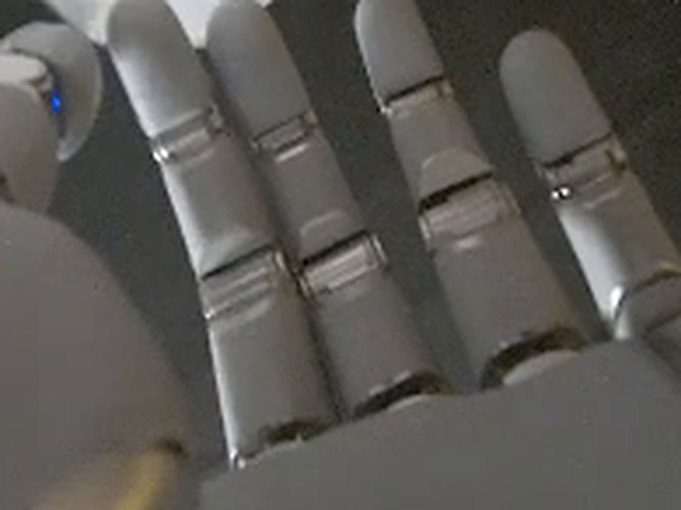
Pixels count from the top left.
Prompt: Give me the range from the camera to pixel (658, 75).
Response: I'd say 47.7 centimetres.

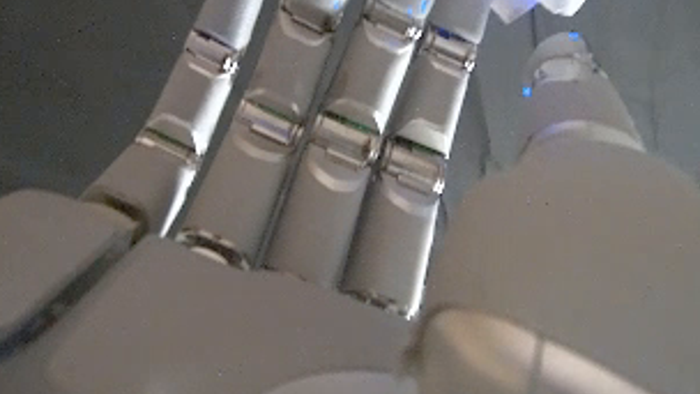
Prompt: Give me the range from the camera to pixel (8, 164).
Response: I'd say 64.0 centimetres.

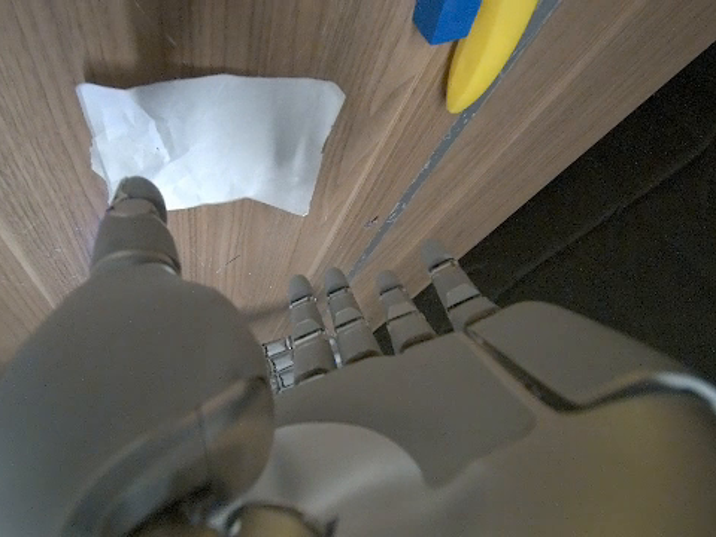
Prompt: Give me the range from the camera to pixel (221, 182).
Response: I'd say 24.8 centimetres.

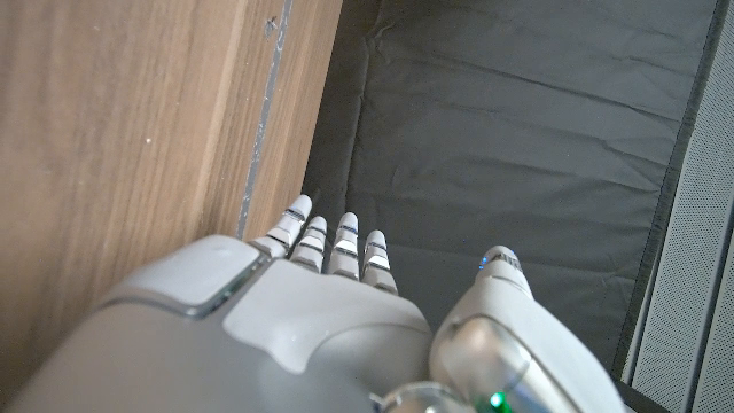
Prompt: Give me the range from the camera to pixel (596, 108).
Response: I'd say 58.3 centimetres.

